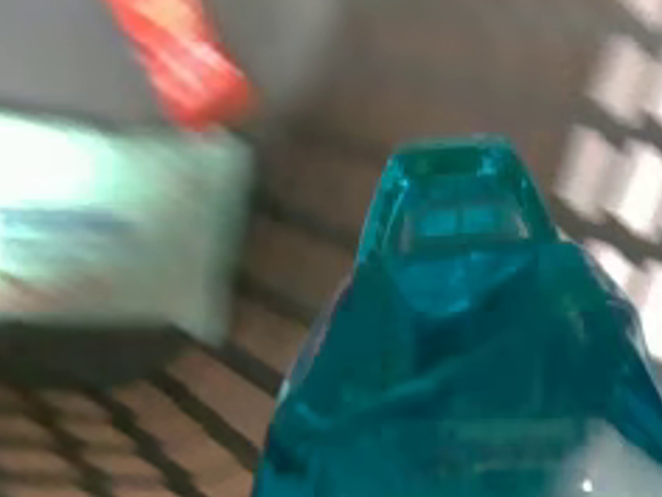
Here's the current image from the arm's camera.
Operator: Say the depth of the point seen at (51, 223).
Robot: The camera is 0.340 meters from the point seen at (51, 223).
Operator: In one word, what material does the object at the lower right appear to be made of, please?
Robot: Plastic
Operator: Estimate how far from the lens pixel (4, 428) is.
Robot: The depth is 0.325 meters.
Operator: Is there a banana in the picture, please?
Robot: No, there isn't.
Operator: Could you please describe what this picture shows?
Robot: A blurry close-up shows a translucent teal plastic object in front of a dark mesh or grid, with a shiny pale green item and a red item to the left.
